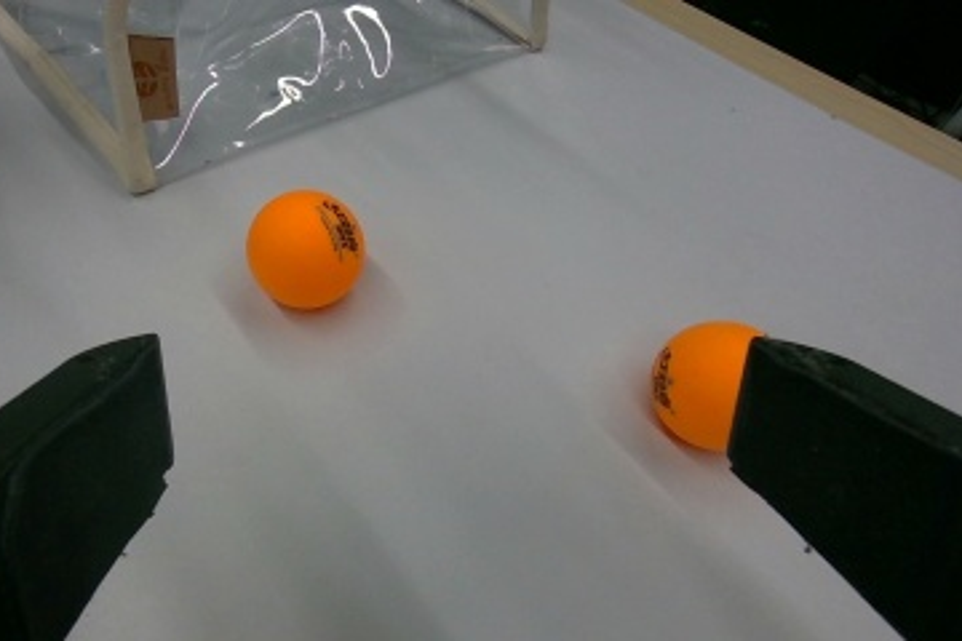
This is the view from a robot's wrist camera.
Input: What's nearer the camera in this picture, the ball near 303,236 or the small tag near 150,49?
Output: ball
